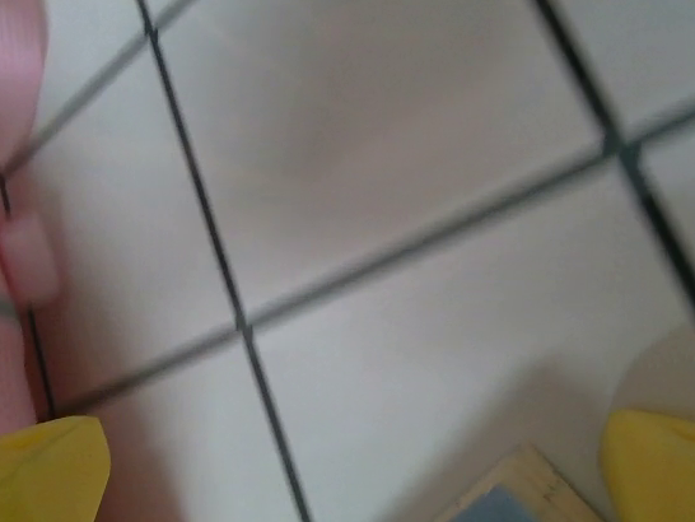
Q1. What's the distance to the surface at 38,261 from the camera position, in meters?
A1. 0.183

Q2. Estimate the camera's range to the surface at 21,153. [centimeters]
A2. 19.4

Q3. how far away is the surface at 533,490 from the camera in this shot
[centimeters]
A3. 9.7

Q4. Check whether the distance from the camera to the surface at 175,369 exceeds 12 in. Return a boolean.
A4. False

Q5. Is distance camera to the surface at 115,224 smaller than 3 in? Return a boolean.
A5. False

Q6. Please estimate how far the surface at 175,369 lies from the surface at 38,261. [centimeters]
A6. 7.7

